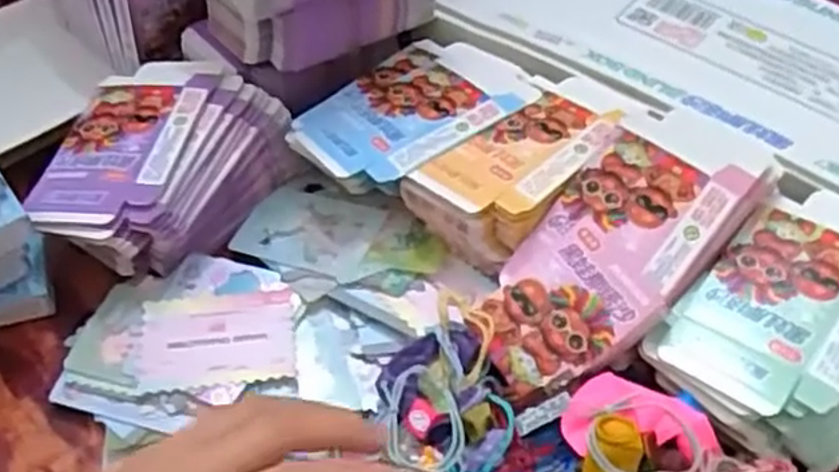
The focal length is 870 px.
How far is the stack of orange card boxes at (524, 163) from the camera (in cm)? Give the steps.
Edges: (591, 81), (446, 244)
Actual span ≈ 14.0 cm
Span in the image = sqrt((591 - 446)^2 + (244 - 81)^2) = 218 px
Distance = focal length * actual span / span in the image = 870 * 14.0 / 218 = 55.9 cm
